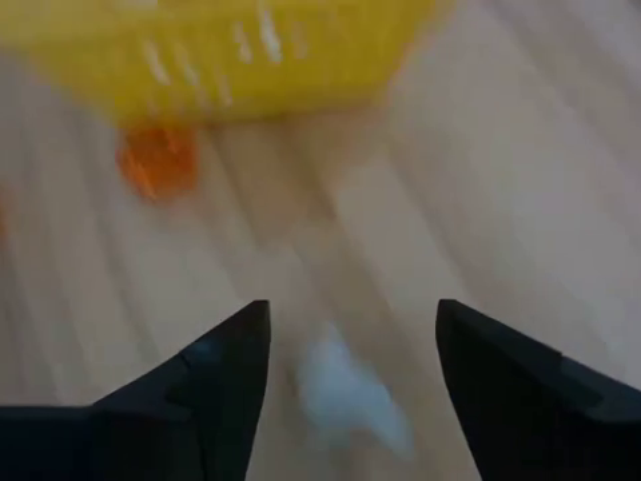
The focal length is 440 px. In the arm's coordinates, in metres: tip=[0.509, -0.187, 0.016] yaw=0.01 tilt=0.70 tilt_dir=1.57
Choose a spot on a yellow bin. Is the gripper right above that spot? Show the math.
Yellow bin: pixel (175, 60)
Spot straight below the gripper: (349, 324)
Error right in the picture ≈ -0.044 m
Error up in the picture ≈ 0.058 m
Picture right, in the arm's axes = (cos(yaw), sin(yaw)) = (cos(0.01), sin(0.01)) = (1.000, 0.010)
Picture up, in the arm's axes = (-sin(yaw), cos(yaw)) = (-0.010, 1.000)
Move = error right * picture right + error up * picture up = -0.044 * (1.000, 0.010) + 0.058 * (-0.010, 1.000) = (-0.045, 0.058) m
Target = tip + move = (0.509, -0.187) + (-0.045, 0.058) = (0.464, -0.129) m
Distance to move = sqrt((-0.045)^2 + 0.058^2) = 0.073 m
Lined up (within 0.02 m)? 0.073 >= 0.02, so no
